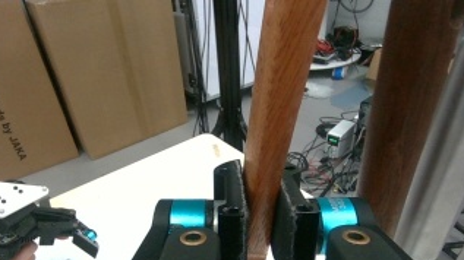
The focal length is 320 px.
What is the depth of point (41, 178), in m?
1.96
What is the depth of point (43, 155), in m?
1.99
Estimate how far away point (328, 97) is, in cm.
261.3
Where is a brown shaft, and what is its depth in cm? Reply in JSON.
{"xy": [425, 22], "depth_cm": 8.0}
